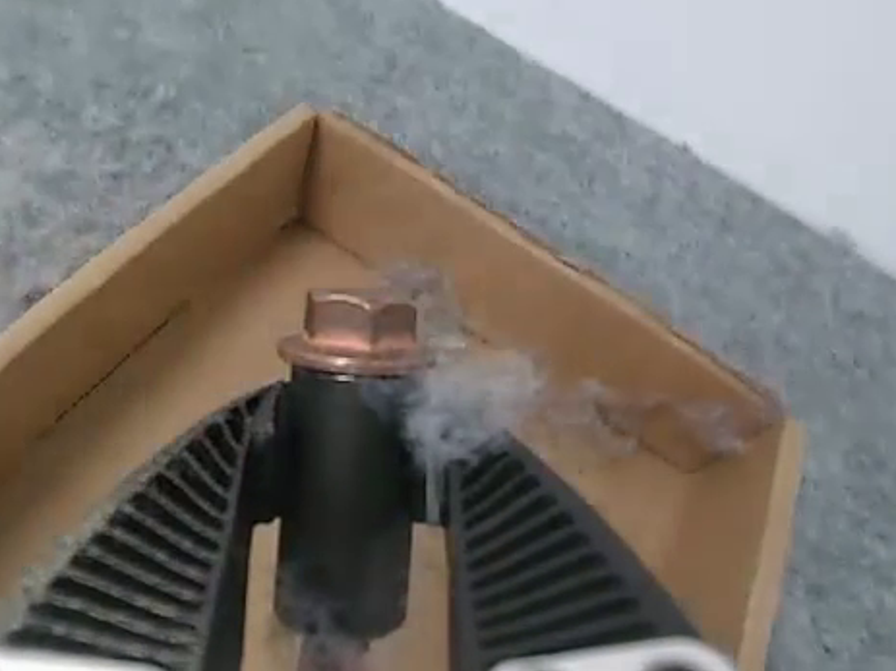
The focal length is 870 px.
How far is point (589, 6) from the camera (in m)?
0.376
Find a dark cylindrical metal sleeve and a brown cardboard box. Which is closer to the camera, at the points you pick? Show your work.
Dark cylindrical metal sleeve: pixel (343, 554), depth ≈ 11.6 cm
Brown cardboard box: pixel (167, 323), depth ≈ 25.5 cm
Compare the depths: 11.6 < 25.5
Answer: dark cylindrical metal sleeve
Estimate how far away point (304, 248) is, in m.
0.284
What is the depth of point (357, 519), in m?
0.116
